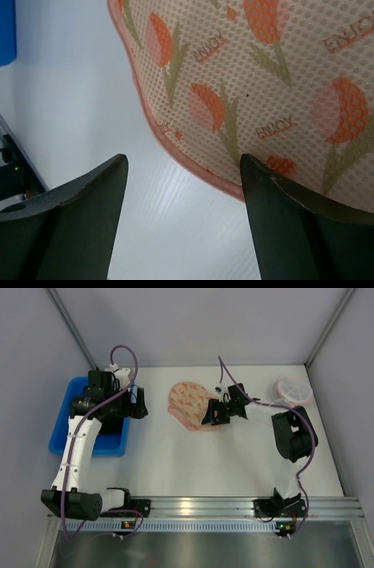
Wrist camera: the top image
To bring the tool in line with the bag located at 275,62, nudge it right.
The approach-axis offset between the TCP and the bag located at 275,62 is 2.3 cm.
